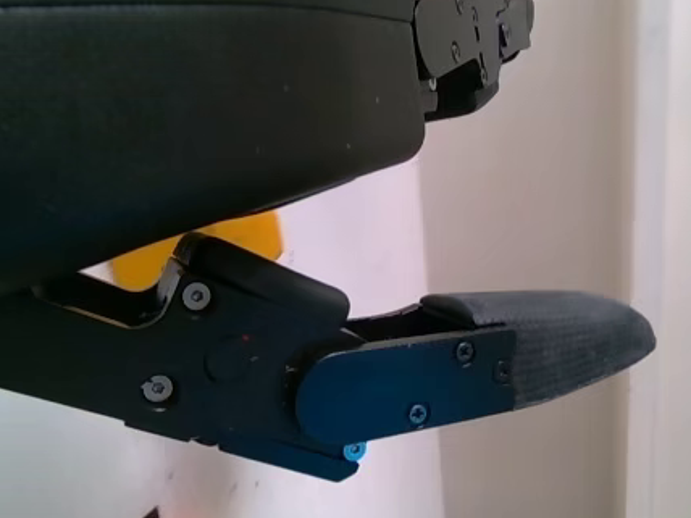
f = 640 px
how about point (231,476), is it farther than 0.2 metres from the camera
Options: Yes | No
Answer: Yes
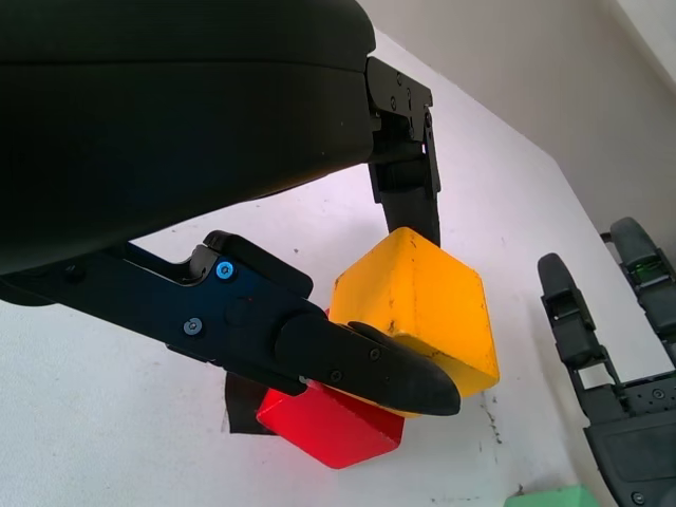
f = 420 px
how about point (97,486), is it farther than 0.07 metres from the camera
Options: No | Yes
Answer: Yes
